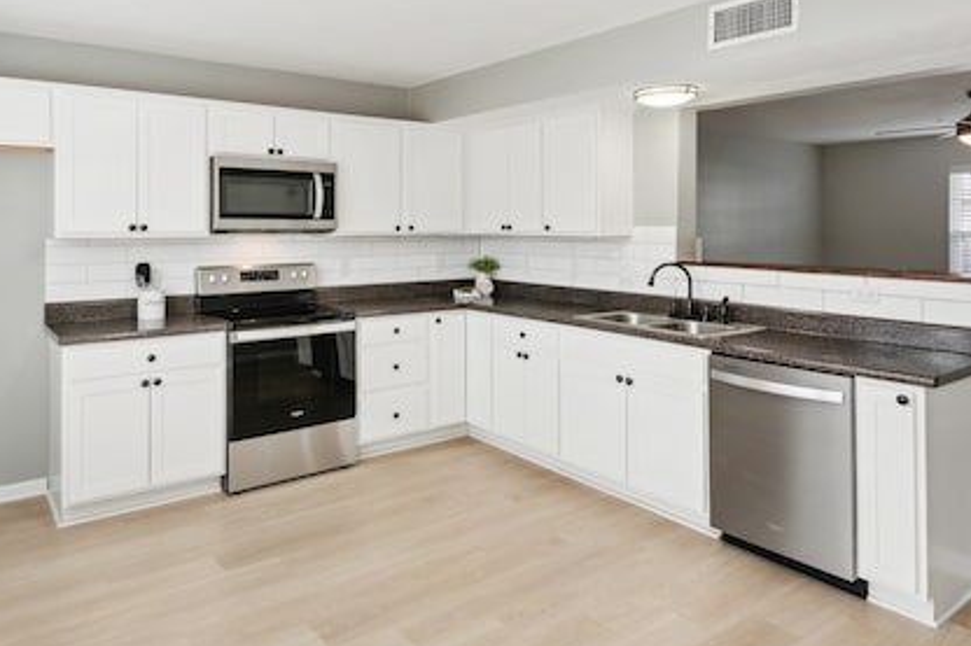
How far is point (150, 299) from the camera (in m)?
3.859
